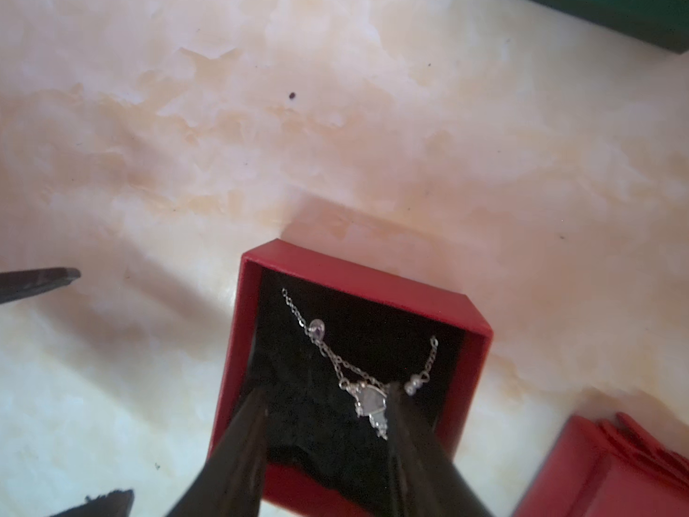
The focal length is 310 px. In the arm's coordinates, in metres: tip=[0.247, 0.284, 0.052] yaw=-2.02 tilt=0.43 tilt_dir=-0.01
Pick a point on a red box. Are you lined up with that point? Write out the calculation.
Red box: pixel (451, 311)
Where the gripper would land: (343, 346)
Gap right in the image ≈ 0.039 m
Gap up in the image ≈ 0.024 m
Image right, in the arm's axes = (cos(yaw), sin(yaw)) = (cos(-2.02), sin(-2.02)) = (-0.434, -0.901)
Image up, in the arm's axes = (-sin(yaw), cos(yaw)) = (0.901, -0.434)
Move = gap right × image right + gap up × image up = 0.039 × (-0.434, -0.901) + 0.024 × (0.901, -0.434) = (0.005, -0.046) m
New position = tip + move = (0.247, 0.284) + (0.005, -0.046) = (0.252, 0.238) m
Length of the move = √(0.005² + (-0.046)²) = 0.046 m
Lined up (within 0.02 m)? 0.046 ≥ 0.02, so no
